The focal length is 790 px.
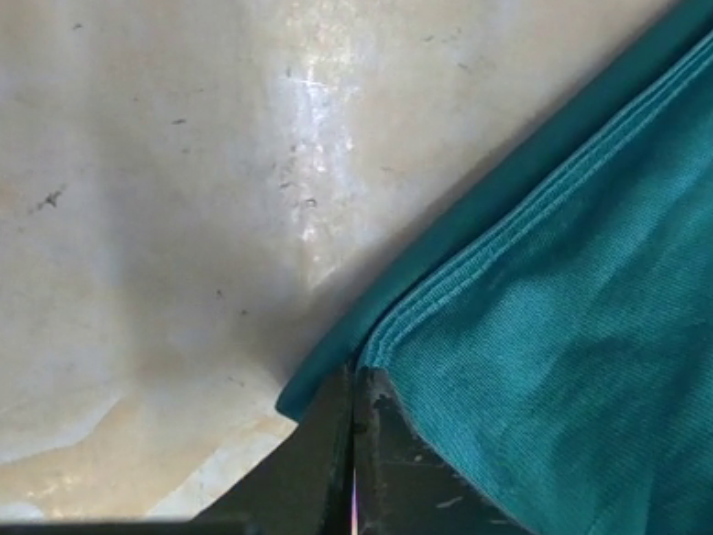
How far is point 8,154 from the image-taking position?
118 millimetres

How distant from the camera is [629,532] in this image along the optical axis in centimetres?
22.9

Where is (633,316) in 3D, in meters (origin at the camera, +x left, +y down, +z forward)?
(-0.067, 0.012, 0.192)

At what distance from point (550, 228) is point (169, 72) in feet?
0.283

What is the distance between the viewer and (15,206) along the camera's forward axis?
0.122m

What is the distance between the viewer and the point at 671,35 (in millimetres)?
163

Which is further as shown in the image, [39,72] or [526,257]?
[526,257]

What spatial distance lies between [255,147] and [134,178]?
0.021 m

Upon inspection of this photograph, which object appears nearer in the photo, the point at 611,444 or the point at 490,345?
the point at 490,345

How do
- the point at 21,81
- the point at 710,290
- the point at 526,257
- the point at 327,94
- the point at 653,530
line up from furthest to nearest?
the point at 653,530
the point at 710,290
the point at 526,257
the point at 327,94
the point at 21,81

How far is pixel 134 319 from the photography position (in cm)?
13.9

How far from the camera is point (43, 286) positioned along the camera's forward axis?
5.08 inches

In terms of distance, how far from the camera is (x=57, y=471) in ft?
0.476

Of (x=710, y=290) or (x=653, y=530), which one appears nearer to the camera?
(x=710, y=290)

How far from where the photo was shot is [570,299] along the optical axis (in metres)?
0.179

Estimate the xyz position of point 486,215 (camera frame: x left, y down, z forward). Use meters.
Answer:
(-0.026, -0.011, 0.161)

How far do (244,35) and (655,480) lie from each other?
17.3 cm

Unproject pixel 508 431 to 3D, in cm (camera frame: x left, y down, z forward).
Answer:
(-3.6, 3.9, 18.9)

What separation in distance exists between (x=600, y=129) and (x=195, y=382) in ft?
0.315

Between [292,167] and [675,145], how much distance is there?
0.294ft

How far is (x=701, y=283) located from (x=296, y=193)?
0.114 m

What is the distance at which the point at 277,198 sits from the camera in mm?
141

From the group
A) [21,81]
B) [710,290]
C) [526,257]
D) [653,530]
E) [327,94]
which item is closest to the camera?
[21,81]
